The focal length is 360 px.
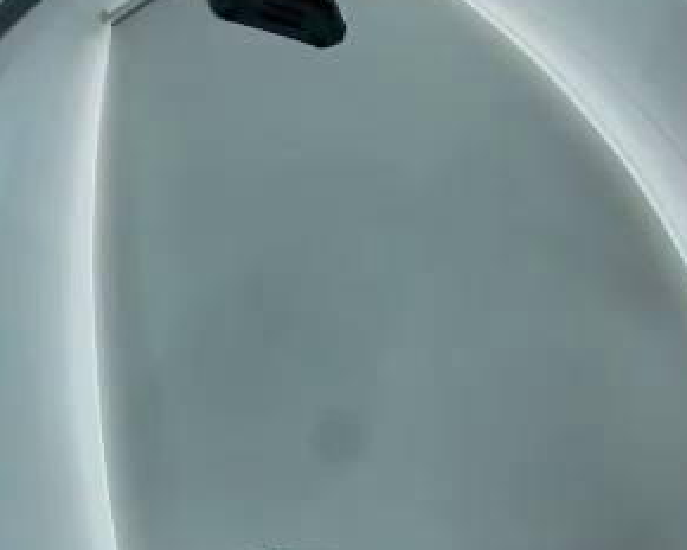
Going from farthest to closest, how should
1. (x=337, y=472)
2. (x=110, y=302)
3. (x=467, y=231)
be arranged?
1. (x=110, y=302)
2. (x=467, y=231)
3. (x=337, y=472)

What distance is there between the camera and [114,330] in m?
0.44

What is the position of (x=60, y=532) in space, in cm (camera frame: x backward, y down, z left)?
(-25.5, 28.1, 32.2)

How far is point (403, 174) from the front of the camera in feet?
1.49

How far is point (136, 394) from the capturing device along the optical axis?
0.39m

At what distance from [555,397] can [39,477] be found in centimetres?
56.4

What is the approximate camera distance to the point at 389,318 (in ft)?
1.23

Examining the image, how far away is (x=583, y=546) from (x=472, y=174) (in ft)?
1.32

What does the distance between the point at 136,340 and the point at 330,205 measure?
1.015 feet

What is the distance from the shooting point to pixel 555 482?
0.28 metres

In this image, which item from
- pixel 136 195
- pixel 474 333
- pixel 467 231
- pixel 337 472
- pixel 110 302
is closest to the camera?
pixel 337 472

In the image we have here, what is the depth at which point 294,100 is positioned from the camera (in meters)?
0.56

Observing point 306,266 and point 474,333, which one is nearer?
point 474,333

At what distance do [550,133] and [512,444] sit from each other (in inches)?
14.84

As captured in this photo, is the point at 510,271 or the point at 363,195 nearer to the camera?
the point at 510,271

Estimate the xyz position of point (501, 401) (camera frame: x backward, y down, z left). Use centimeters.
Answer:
(-32.0, 11.1, -15.2)

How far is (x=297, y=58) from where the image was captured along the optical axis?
2.022ft

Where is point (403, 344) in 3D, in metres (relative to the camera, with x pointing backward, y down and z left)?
(-0.359, 0.068, -0.062)

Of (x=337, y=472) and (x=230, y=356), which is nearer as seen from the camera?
(x=337, y=472)

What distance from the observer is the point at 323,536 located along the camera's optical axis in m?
0.28

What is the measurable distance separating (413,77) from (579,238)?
32.1 centimetres

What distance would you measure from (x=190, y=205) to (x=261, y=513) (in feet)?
1.41

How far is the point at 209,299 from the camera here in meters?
0.43
